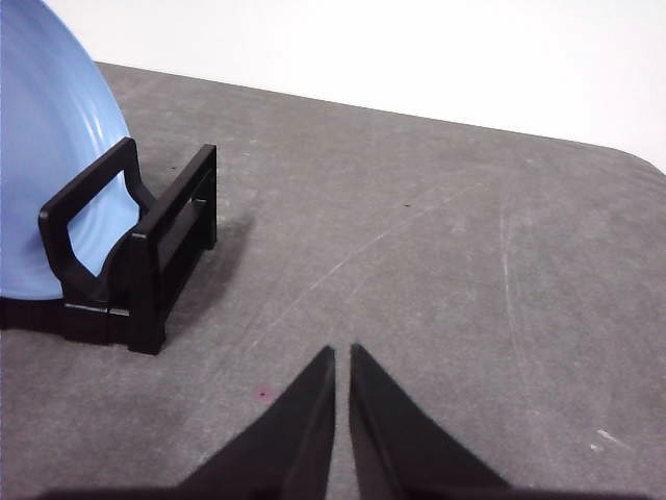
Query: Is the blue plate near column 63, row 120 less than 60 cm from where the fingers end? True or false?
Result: True
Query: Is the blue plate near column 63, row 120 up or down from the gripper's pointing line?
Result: Up
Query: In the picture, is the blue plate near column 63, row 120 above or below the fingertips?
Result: Above
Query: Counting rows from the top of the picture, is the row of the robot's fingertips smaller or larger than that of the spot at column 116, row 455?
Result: Smaller
